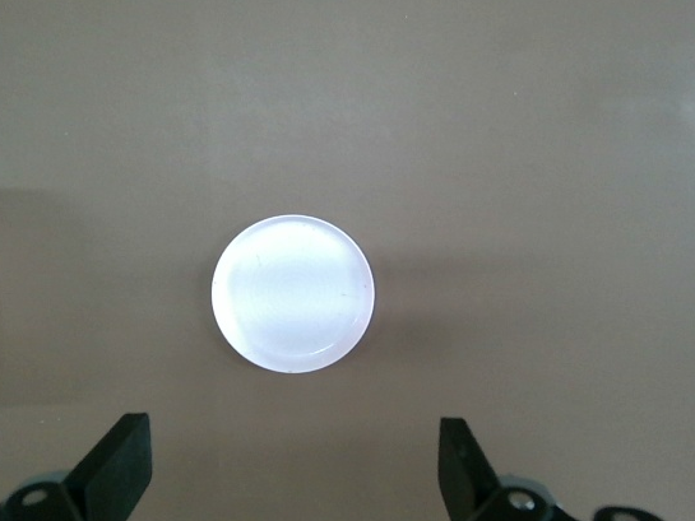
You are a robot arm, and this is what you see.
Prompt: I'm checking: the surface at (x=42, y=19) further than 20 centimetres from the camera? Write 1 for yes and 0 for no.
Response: 1

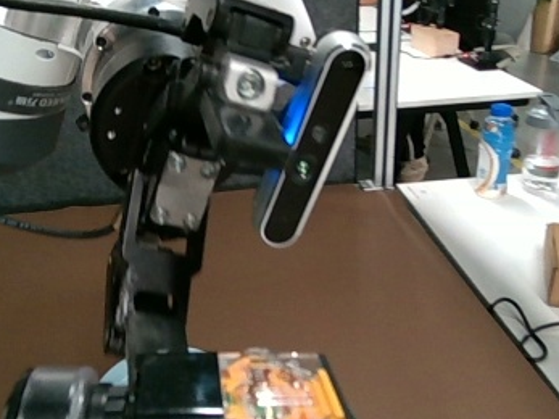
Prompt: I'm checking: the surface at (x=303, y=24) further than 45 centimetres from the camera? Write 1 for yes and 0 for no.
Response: 0

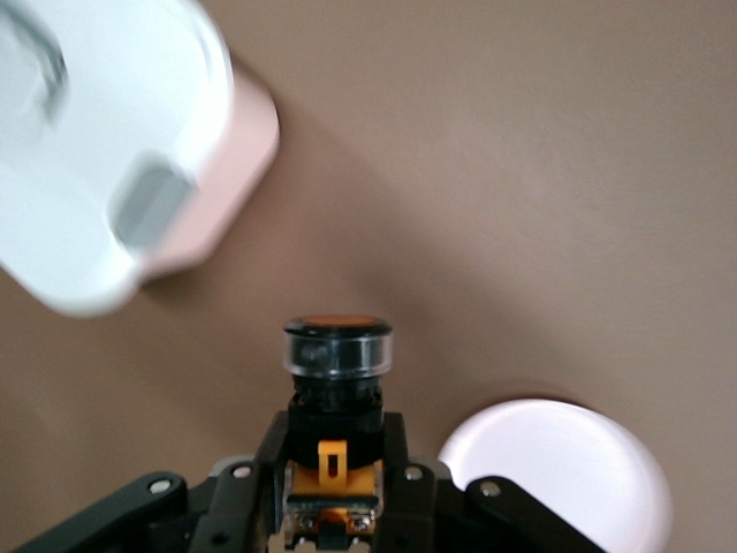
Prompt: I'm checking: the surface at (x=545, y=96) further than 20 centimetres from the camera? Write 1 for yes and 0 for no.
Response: 1

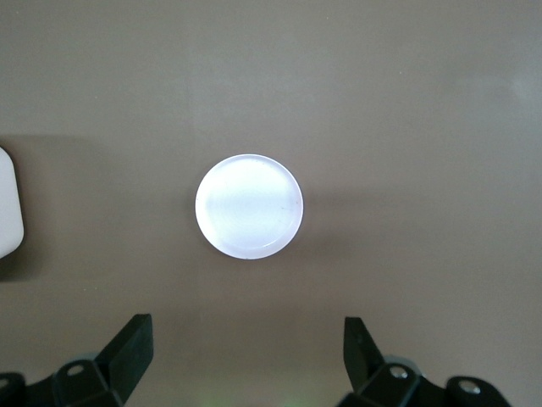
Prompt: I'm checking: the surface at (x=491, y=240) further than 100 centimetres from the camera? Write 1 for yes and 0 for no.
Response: 0

